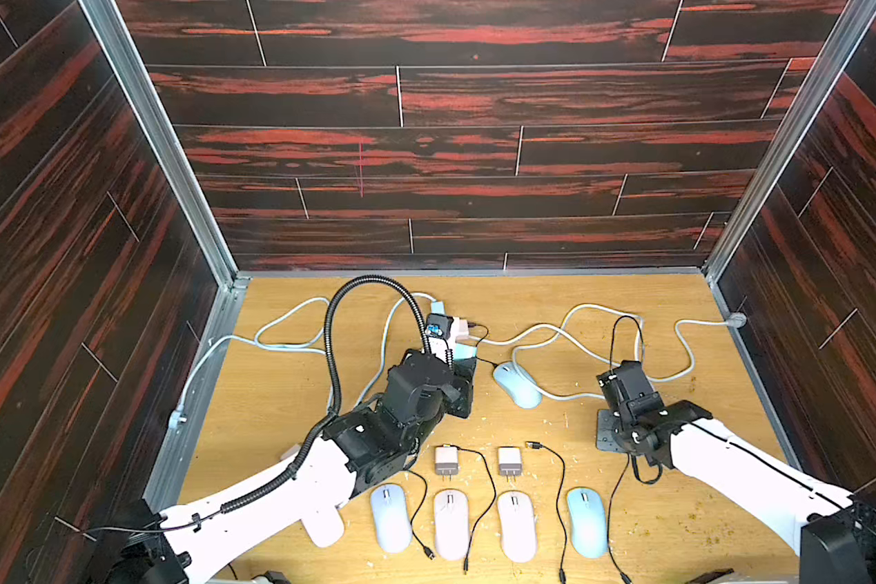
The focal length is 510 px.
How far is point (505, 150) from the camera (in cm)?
97.8
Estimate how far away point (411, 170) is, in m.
1.023
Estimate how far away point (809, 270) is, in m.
0.929
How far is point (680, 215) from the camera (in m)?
1.133
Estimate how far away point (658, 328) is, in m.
1.106
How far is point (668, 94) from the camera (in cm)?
90.6
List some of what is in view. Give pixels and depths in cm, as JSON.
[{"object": "white wireless mouse", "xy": [324, 526], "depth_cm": 84.3}, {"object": "pink mouse", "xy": [516, 517], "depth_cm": 84.3}, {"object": "grey blue mouse", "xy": [589, 531], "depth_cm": 83.4}, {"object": "white mouse", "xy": [389, 502], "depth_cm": 84.8}]
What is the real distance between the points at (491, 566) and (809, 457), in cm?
63.3
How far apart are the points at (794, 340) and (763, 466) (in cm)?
58.5
